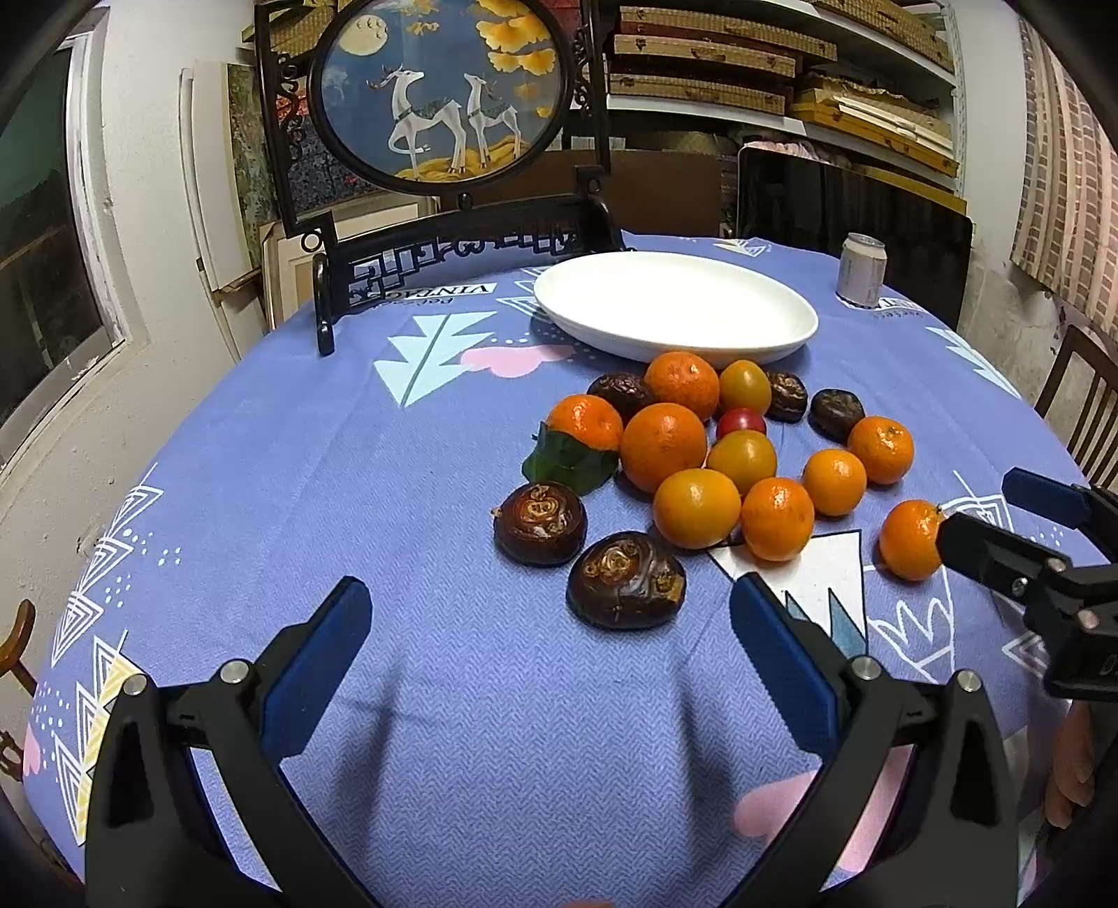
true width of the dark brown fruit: 0.046 m
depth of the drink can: 0.402 m
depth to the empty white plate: 0.391 m
